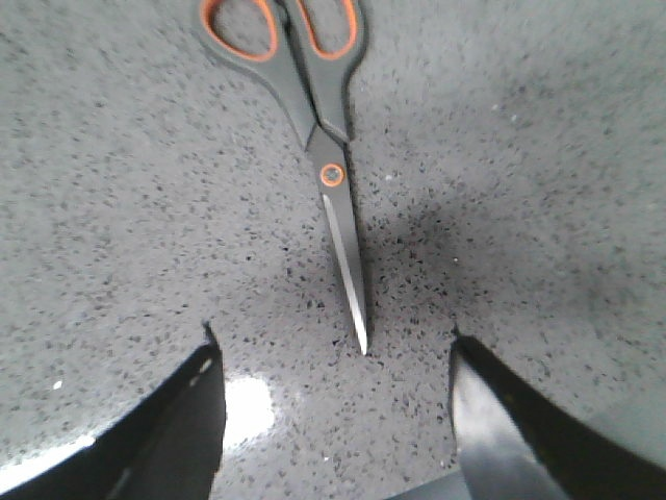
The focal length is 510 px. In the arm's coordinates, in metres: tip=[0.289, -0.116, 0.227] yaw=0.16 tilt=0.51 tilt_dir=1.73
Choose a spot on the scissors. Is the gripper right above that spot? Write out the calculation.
Scissors: at (310, 96)
Where the gripper would land: (337, 347)
Gap right in the image ~ -0.009 m
Gap up in the image ~ 0.117 m
Image right, in the arm's axes = (cos(yaw), sin(yaw)) = (cos(0.16), sin(0.16)) = (0.987, 0.159)
Image up, in the arm's axes = (-sin(yaw), cos(yaw)) = (-0.159, 0.987)
Move = gap right * image right + gap up * image up = -0.009 * (0.987, 0.159) + 0.117 * (-0.159, 0.987) = (-0.027, 0.114) m
Goal = tip + move = (0.289, -0.116) + (-0.027, 0.114) = (0.262, -0.002) m
Length of the move = sqrt((-0.027)**2 + 0.114**2) = 0.117 m
Lined up (within 0.02 m)? 0.117 >= 0.02, so no
